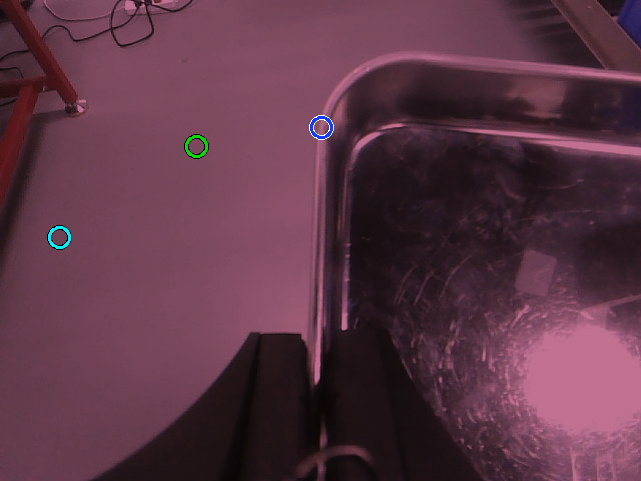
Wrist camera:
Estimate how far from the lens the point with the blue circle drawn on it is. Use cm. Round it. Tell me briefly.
About 18 centimeters from the camera.
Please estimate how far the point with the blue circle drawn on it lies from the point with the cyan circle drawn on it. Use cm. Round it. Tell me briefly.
Around 159 centimeters.
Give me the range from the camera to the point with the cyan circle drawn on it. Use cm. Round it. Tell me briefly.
The camera is 156 centimeters from the point with the cyan circle drawn on it.
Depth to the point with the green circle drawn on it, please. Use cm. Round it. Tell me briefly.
Roughly 155 centimeters.
